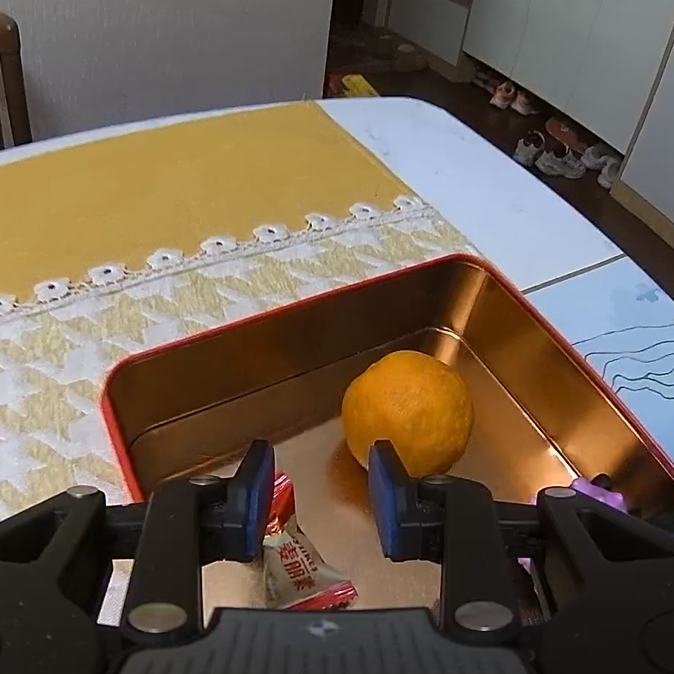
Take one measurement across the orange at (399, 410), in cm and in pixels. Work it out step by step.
Real size ≈ 5.2 cm
Edge pixels: (343, 400), (472, 424)
Size in the image = √((472 - 343)² + (424 - 400)²) = 131 px
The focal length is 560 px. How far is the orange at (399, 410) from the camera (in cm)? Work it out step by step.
Distance from the camera = focal length · real size / size in the image = 560 · 5.2 / 131 = 22.2 cm
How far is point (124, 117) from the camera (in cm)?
108.3
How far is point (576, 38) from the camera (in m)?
1.77
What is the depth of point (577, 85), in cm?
186.4
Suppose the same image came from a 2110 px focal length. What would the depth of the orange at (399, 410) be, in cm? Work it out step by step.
Distance from the camera = focal length · real size / size in the image = 2110 · 5.2 / 131 = 83.8 cm
